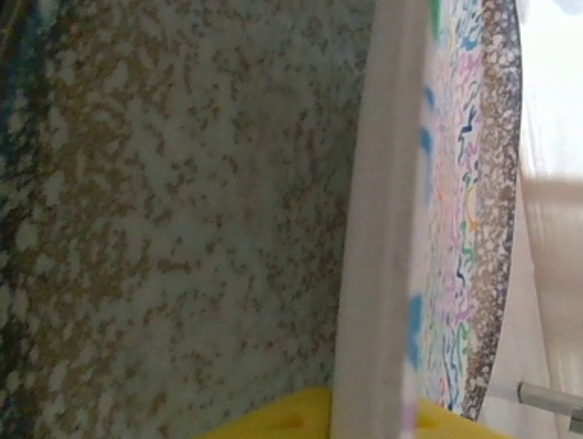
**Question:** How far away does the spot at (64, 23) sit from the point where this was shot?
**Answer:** 9.4 cm

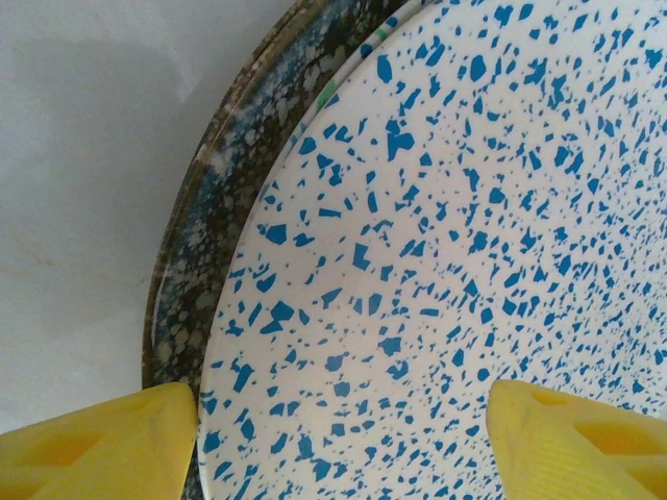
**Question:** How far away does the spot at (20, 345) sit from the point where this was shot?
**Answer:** 10.6 cm

